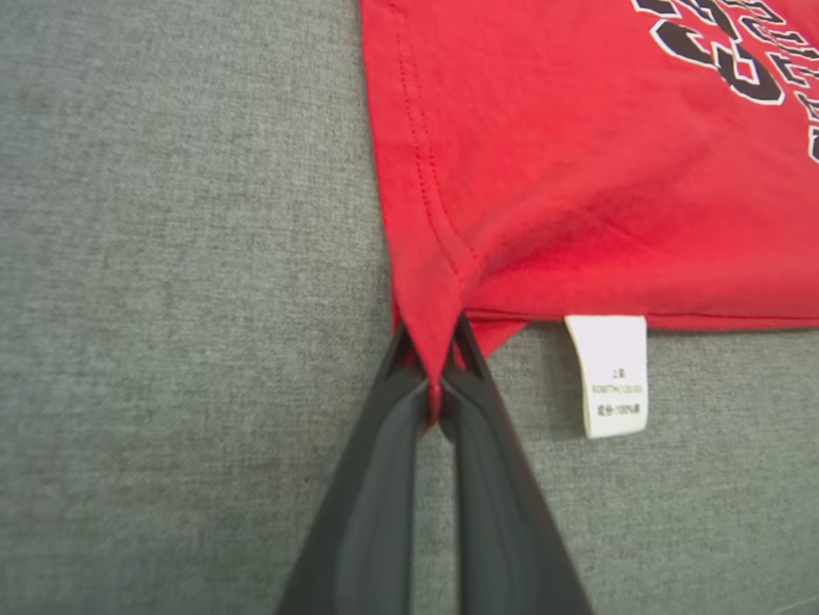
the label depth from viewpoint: 107 millimeters
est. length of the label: 32 millimeters
